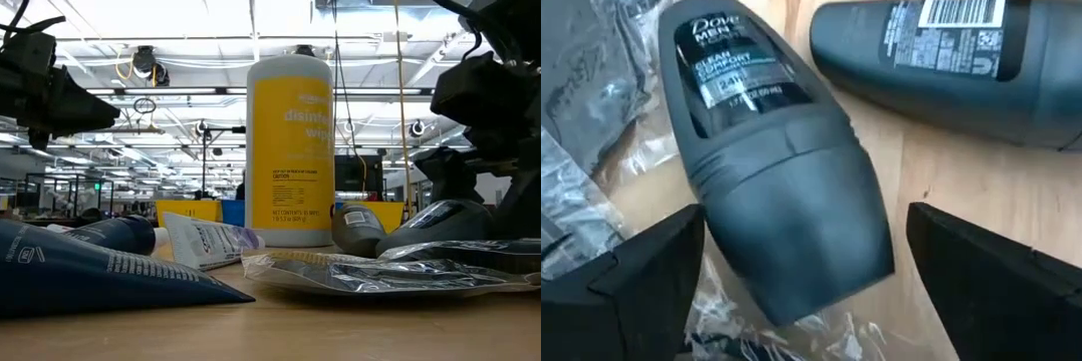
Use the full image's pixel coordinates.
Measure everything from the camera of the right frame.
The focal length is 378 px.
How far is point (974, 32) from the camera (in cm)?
10.8
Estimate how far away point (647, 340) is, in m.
0.070
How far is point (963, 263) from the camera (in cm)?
8.0
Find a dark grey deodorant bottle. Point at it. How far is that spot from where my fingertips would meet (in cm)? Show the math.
Where the fingertips would meet: at (804, 218), depth: about 10.9 cm
Dark grey deodorant bottle: at (772, 210), depth: about 8.8 cm
Ahead = object depth - fingertip depth = 8.8 - 10.9 = -2.1 cm
Right of the fingertips: about -0.9 cm
Down from the fingertips: about -0.5 cm
Total distance = sqrt(ahead^2 + right^2 + down^2) = sqrt((-2.1)^2 + (-0.9)^2 + (-0.5)^2) = 2.3 cm
